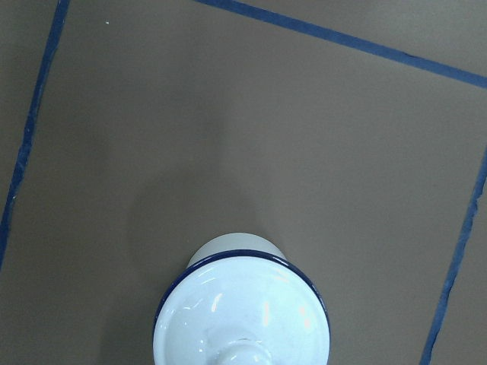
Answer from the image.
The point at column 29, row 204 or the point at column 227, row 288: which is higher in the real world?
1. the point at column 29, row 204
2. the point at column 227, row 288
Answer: 2
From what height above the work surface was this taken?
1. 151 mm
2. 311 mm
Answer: 2
